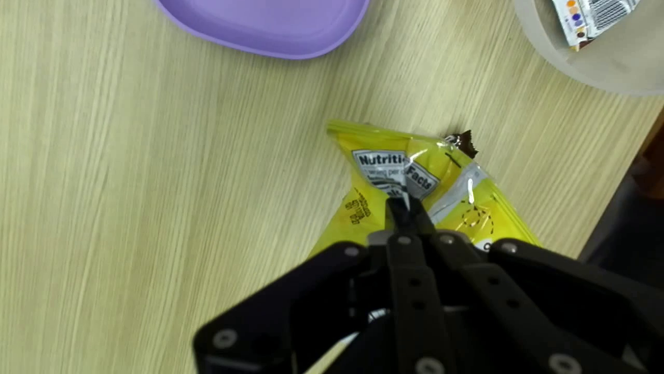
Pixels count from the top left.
pixel column 93, row 191-pixel column 206, row 353 closer to camera: pixel column 206, row 353
nearer item, pixel column 580, row 358 vs pixel column 415, row 253: pixel column 580, row 358
camera range to pixel column 197, row 287: 0.419 m
depth of pixel column 603, row 51: 0.331 m
direct distance pixel column 603, row 51–pixel column 580, row 358: 0.353 m
